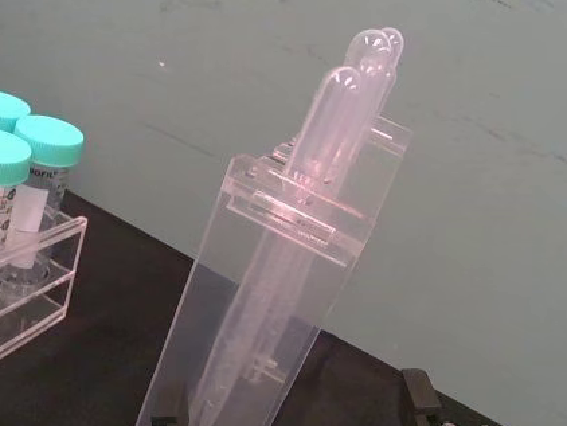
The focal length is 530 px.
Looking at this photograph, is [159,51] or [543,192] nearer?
[543,192]

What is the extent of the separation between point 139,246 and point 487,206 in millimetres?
403

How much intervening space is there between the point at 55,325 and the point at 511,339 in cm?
55.3

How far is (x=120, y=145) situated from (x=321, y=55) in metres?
0.324

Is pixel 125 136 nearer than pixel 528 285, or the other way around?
pixel 528 285

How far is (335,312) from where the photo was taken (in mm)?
742

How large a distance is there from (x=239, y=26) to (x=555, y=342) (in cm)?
54.5

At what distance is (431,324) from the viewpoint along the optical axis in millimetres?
697

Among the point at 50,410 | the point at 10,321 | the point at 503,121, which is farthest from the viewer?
the point at 503,121

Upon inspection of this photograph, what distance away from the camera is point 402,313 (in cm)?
70.7

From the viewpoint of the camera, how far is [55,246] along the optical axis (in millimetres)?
337

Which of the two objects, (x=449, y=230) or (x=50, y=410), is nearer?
(x=50, y=410)

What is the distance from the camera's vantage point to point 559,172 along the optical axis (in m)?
0.580

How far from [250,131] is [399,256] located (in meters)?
0.250

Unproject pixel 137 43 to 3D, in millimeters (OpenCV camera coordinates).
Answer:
(-194, -225, 694)

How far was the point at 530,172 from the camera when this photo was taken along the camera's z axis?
0.590m

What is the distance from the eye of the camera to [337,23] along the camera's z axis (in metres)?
0.605

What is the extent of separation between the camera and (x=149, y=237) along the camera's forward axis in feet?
1.463

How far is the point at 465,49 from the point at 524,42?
5.8 centimetres

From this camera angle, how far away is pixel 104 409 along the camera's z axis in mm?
288

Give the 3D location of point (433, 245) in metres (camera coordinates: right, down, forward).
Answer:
(0.185, 0.040, 0.658)

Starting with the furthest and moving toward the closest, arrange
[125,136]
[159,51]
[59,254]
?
[125,136] > [159,51] > [59,254]

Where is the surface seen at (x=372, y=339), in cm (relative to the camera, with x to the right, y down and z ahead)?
(12.4, 17.5, 73.8)
